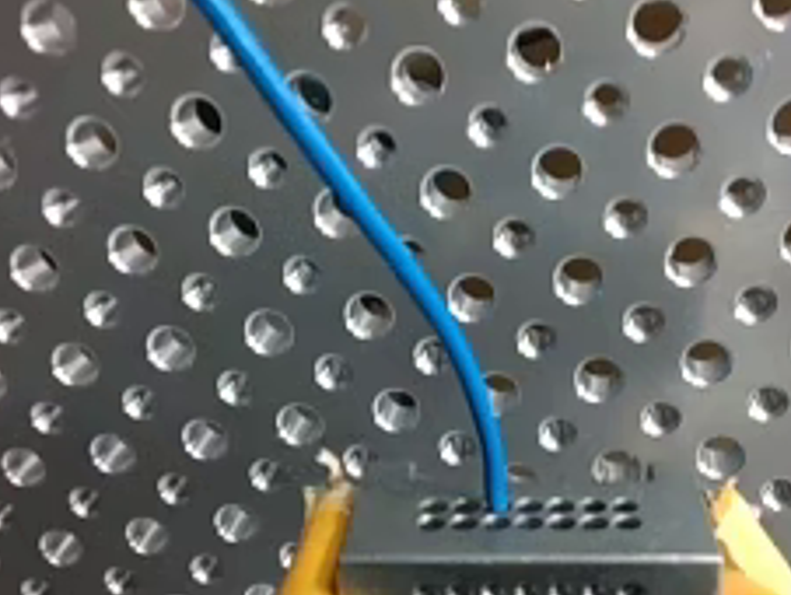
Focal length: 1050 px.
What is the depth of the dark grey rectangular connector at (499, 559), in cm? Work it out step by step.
Physical span ≈ 4.3 cm
Edges: (345, 550), (719, 573)
Apparent span = sqrt((719 - 345)^2 + (573 - 550)^2) = 375 px
Distance from the camera = focal length * physical span / apparent span = 1050 * 4.3 / 375 = 12.0 cm
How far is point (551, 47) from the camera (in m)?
0.18
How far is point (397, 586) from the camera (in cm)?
12.1
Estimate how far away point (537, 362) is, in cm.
19.8
